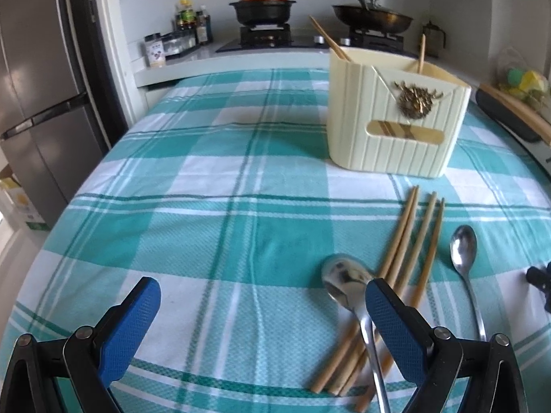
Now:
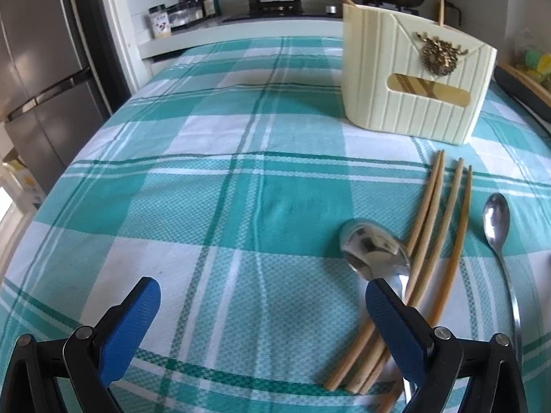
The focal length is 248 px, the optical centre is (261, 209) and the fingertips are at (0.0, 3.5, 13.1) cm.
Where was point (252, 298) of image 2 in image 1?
[251, 322]
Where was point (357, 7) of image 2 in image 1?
[343, 53]
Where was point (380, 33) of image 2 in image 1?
[361, 84]
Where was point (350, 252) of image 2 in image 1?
[330, 283]
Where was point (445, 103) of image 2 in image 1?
[420, 143]
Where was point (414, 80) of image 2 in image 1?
[392, 123]
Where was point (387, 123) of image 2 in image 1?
[367, 164]
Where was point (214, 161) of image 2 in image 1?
[213, 203]
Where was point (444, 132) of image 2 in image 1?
[420, 168]
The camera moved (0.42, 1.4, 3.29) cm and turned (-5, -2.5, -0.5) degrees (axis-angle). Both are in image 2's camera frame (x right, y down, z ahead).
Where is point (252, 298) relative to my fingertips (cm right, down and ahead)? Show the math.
Match in image 1: (251, 322)
Lens distortion: small
Without the rotation = (251, 322) rotated by (5, 2.5, 0.5) degrees = (261, 297)
Shift in x = 261 - 252 = 9 px, too small to triangulate
Depth ~ 13.2 cm
Right of the camera ~ -0.5 cm
Down from the camera ~ 5.0 cm
From the fingertips = (right, down, depth) - fingertips = (-0.5, 5.0, 13.2) - (0.0, 3.5, 13.1) = (-0.5, 1.5, 0.1) cm
Between the fingers? maybe
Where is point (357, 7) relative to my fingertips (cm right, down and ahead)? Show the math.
Match in image 1: (343, 53)
Lens distortion: too large to triangulate
Depth ~ 14.9 cm
Right of the camera ~ 8.4 cm
Down from the camera ~ -17.7 cm
From the fingertips = (right, down, depth) - fingertips = (8.4, -17.7, 14.9) - (0.0, 3.5, 13.1) = (8.4, -21.2, 1.8) cm
Between the fingers? no
